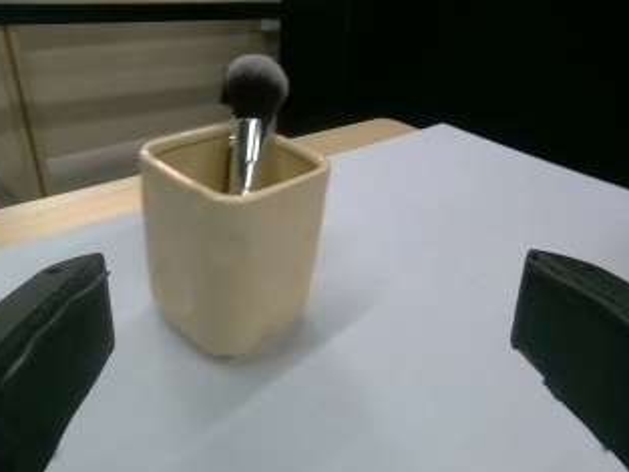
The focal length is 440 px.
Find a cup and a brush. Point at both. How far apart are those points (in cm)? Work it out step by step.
Cup: pixel (234, 250), depth: about 20.2 cm
Brush: pixel (254, 111), depth: about 24.4 cm
Offset in the image plane: about 7.7 cm
Depth offset = 24.4 - 20.2 = 4.2 cm
Distance = sqrt(offset in the image plane^2 + depth offset^2) = sqrt(7.7^2 + 4.2^2) = 8.8 cm
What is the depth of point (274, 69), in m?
0.242
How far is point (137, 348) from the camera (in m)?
0.254
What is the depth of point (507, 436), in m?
0.227
